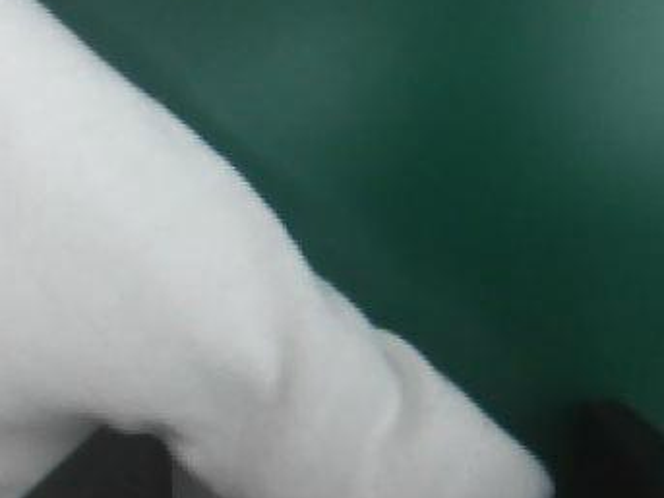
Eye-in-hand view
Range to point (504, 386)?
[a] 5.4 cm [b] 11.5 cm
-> b
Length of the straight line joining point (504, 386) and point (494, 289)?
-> 1.3 cm
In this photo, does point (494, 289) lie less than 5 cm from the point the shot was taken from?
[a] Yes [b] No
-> b
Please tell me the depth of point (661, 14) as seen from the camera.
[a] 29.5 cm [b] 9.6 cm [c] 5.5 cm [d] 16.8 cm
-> b
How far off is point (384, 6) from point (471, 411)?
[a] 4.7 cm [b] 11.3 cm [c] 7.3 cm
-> a
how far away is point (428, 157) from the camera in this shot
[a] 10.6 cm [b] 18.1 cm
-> a
